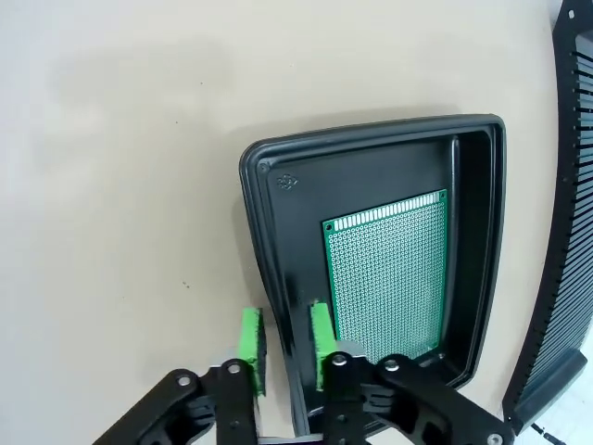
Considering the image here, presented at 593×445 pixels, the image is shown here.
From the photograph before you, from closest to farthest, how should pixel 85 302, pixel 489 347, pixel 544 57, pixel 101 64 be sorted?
pixel 101 64
pixel 85 302
pixel 544 57
pixel 489 347

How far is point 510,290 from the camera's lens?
23.7 cm

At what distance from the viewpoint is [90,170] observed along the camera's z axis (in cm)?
11.3

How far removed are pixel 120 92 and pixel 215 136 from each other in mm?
43

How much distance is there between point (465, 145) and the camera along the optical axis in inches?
6.26

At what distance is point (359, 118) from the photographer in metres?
0.147

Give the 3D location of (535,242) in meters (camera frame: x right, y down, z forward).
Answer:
(0.203, 0.013, 0.233)

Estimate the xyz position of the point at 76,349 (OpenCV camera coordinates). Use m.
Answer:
(-0.106, 0.060, 0.130)

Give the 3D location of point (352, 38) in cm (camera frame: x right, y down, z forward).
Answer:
(2.6, -8.5, 13.4)

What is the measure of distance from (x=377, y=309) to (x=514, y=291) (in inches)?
6.02

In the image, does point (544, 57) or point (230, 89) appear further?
point (544, 57)

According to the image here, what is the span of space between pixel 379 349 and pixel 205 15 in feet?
0.653

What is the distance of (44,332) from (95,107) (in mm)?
106

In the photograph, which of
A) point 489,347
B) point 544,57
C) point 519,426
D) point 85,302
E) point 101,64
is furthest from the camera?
point 519,426

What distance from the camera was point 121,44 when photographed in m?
0.103

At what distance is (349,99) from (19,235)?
6.21 inches

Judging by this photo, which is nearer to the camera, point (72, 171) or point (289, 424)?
point (72, 171)

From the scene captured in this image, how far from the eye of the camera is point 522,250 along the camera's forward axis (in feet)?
0.746

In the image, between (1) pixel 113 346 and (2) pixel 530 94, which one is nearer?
(1) pixel 113 346

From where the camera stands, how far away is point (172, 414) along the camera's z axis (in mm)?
81

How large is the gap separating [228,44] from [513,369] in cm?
39.9

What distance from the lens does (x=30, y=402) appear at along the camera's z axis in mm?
127

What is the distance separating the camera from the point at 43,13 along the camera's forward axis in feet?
0.280
